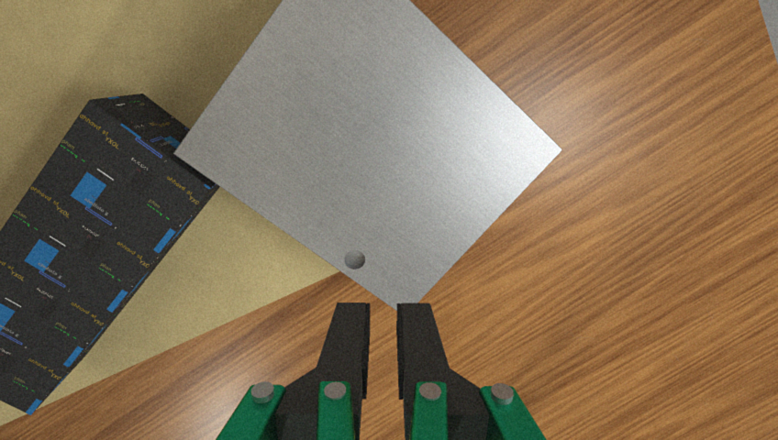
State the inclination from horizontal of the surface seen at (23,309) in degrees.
0°
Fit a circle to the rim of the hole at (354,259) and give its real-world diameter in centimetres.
1.5 cm
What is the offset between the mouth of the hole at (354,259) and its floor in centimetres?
0.6 cm
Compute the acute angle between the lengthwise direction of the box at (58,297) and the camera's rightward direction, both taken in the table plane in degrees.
48°
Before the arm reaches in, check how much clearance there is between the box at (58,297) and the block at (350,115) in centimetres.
0.4 cm
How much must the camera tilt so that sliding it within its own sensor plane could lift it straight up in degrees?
70°
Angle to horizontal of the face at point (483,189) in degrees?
0°
